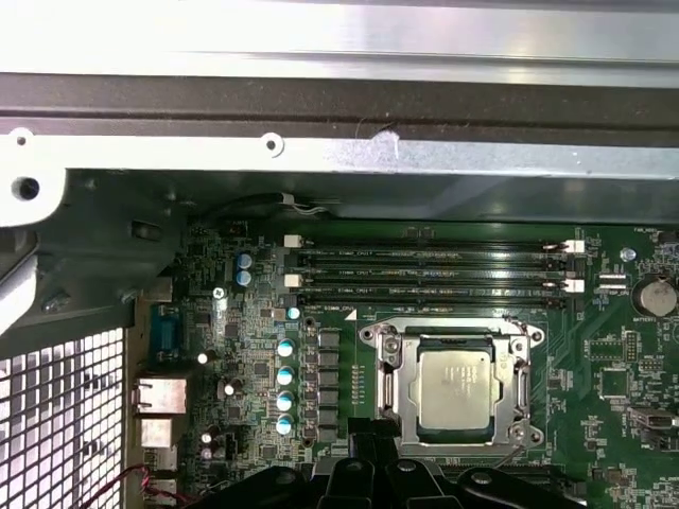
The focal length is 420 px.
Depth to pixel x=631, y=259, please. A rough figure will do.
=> Roughly 23 cm.
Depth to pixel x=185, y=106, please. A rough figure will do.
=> Roughly 8 cm.
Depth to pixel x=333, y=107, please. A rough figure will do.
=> Roughly 8 cm.
